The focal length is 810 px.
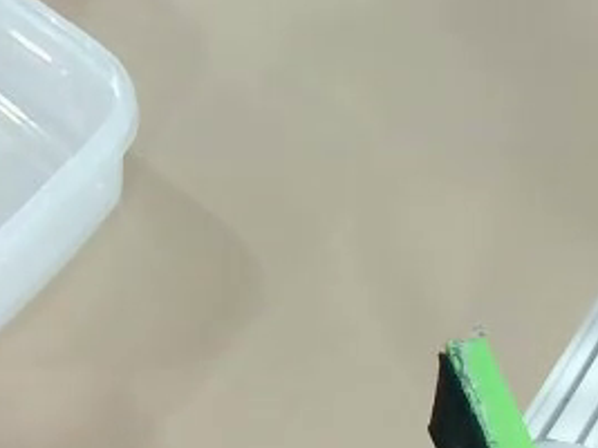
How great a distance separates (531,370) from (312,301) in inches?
5.73

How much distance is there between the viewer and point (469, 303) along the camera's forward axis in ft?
1.67

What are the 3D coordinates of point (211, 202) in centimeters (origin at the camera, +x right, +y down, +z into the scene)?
(-5.7, -1.4, 52.7)

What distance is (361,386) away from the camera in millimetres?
481

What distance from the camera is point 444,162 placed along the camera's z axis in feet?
1.81

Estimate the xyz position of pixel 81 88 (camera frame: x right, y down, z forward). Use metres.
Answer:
(-0.127, -0.079, 0.459)

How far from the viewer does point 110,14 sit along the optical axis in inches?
23.23

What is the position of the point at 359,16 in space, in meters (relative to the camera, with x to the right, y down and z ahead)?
(0.048, -0.157, 0.604)

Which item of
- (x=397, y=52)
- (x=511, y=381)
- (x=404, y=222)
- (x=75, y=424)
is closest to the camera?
(x=75, y=424)

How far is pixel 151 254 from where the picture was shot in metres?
0.51

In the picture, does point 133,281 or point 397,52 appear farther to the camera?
point 397,52

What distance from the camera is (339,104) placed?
22.33 inches

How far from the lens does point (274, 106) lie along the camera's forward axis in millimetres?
563

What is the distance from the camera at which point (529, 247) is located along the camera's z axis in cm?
52.9

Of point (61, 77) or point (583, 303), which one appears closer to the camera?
point (61, 77)

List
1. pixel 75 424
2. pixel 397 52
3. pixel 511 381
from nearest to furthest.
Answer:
pixel 75 424 → pixel 511 381 → pixel 397 52

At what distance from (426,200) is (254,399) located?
6.93 inches

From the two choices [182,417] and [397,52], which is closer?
[182,417]

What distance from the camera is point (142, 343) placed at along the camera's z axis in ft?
1.58

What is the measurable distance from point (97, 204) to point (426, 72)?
26.1cm

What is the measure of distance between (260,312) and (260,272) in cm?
2.7

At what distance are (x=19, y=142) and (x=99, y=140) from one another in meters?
0.15
